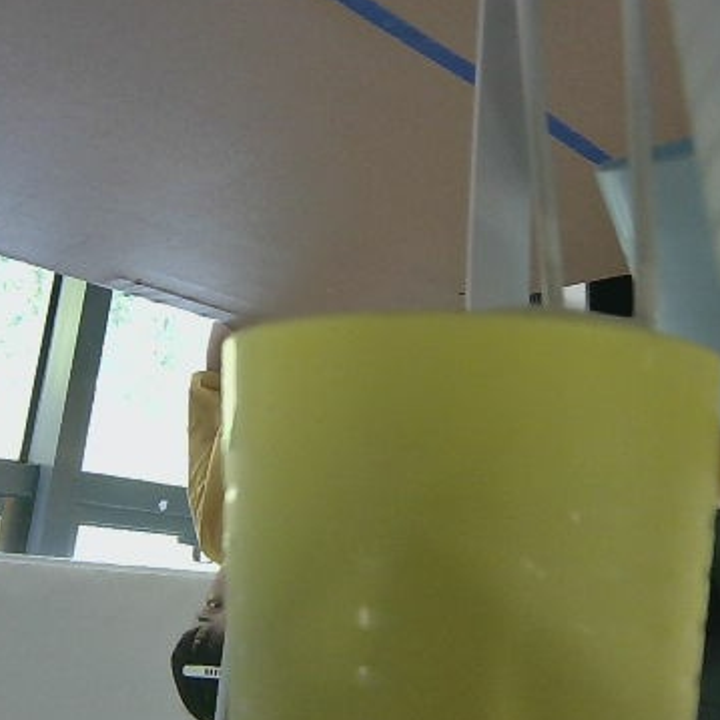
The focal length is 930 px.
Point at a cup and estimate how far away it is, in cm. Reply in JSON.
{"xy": [472, 496], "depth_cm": 8.7}
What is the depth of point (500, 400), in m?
0.088
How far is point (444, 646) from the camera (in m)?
0.087
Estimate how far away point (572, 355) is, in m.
0.090
